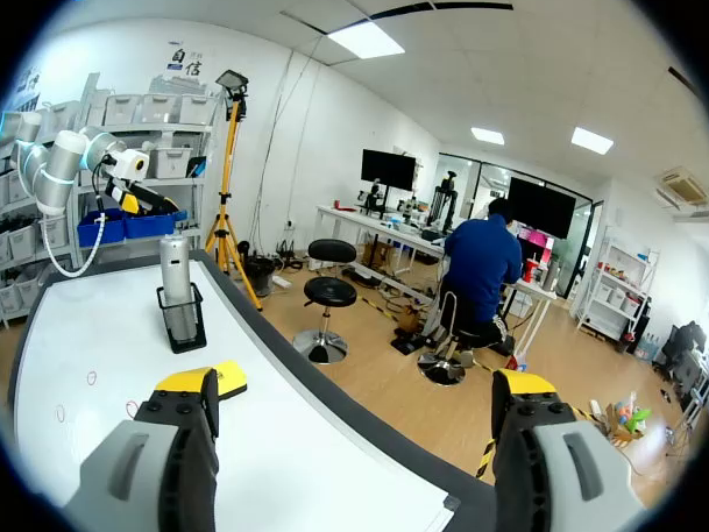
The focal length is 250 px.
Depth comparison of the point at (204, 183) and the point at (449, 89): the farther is the point at (449, 89).
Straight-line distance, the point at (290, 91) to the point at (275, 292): 2.3 m.
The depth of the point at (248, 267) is 1.9 m.
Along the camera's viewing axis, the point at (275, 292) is 2.2 m out.
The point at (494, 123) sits 3.0 m from the camera.
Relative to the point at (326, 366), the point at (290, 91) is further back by 0.8 m.
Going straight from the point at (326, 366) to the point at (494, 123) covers 4.2 m.
